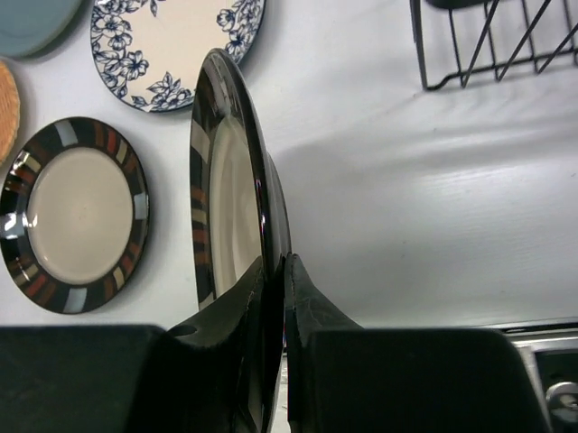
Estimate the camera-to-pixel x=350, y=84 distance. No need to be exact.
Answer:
34 centimeters
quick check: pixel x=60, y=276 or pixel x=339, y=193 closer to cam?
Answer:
pixel x=339, y=193
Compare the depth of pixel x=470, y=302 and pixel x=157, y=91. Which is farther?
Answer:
pixel x=157, y=91
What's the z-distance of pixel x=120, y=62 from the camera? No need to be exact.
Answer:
40 centimeters
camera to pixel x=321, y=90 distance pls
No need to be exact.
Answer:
34 centimeters
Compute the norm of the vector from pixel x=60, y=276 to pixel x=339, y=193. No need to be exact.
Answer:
34 centimeters
